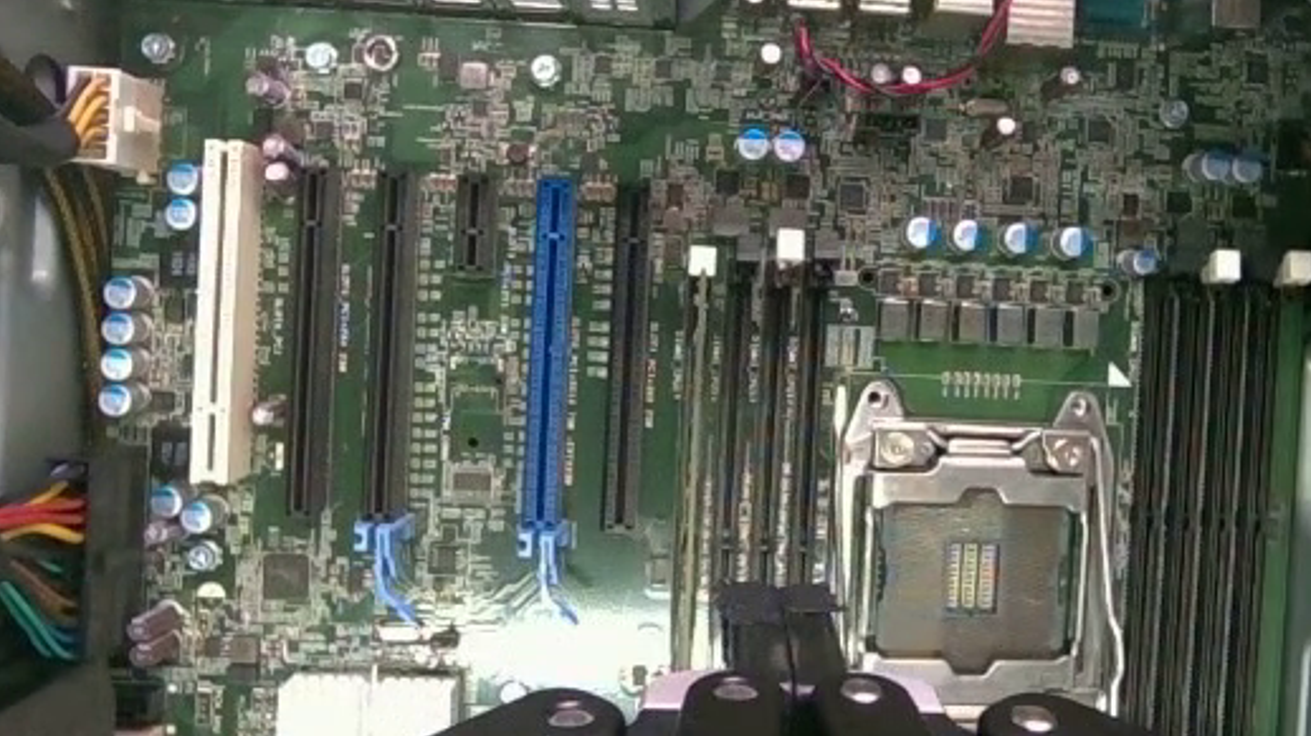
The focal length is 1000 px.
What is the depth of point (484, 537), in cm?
26.4
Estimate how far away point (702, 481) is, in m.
0.266
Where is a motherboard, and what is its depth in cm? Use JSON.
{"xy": [527, 332], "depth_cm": 26.4}
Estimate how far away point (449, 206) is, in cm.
26.3
